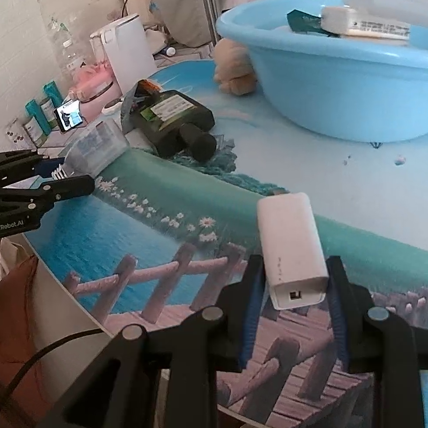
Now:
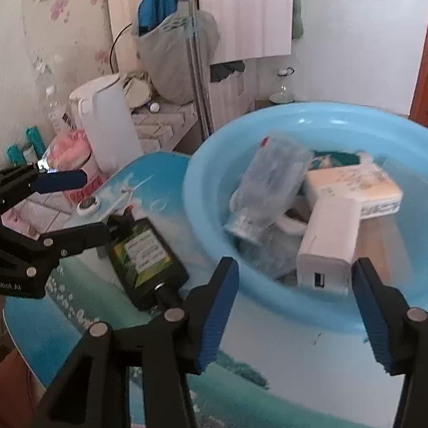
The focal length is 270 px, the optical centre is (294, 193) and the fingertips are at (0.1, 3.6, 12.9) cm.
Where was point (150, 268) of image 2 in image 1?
[176, 115]
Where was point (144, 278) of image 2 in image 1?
[169, 122]
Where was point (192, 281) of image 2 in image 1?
[219, 128]
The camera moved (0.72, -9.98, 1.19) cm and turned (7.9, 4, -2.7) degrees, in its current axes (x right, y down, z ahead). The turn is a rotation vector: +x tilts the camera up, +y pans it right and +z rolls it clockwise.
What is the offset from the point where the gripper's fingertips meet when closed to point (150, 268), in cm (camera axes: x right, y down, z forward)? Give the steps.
In image 1: (176, 115)
Lens distortion: too large to triangulate
Depth by eye ~ 18.6 cm
Right of the camera ~ -11.4 cm
Down from the camera ~ 6.0 cm
Offset = (right, down, depth) - fingertips = (-11.4, 6.0, 18.6) - (0.1, 3.6, 12.9) = (-11.5, 2.4, 5.7) cm
Between the fingers? no
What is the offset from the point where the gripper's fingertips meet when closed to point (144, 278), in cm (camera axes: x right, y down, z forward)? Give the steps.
In image 1: (169, 122)
Lens distortion: too large to triangulate
Depth by eye ~ 17.8 cm
Right of the camera ~ -11.6 cm
Down from the camera ~ 6.6 cm
Offset = (right, down, depth) - fingertips = (-11.6, 6.6, 17.8) - (0.1, 3.6, 12.9) = (-11.7, 3.0, 4.9) cm
Between the fingers? no
